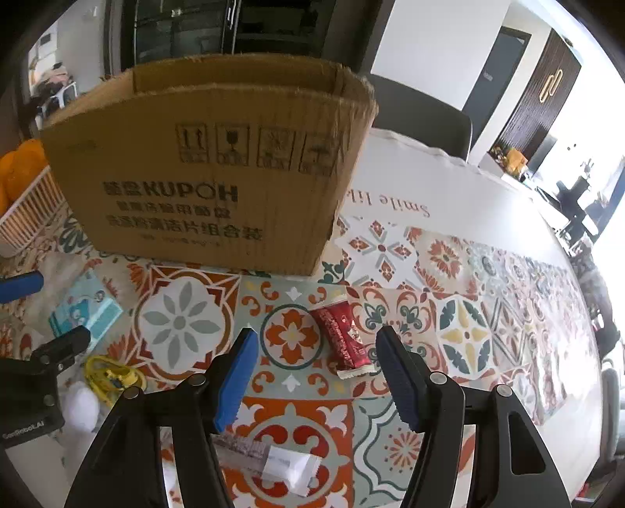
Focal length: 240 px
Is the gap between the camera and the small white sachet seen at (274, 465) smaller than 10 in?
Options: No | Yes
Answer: Yes
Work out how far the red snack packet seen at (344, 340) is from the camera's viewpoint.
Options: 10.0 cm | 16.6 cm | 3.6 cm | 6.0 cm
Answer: 16.6 cm
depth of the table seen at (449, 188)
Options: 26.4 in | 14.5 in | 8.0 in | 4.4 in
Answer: 14.5 in
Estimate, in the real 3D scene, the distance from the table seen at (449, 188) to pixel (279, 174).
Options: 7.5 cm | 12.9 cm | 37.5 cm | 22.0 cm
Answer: 37.5 cm
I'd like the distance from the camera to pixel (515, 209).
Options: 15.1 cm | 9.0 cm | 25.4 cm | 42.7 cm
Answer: 42.7 cm
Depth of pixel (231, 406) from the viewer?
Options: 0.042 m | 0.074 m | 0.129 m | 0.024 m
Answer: 0.074 m
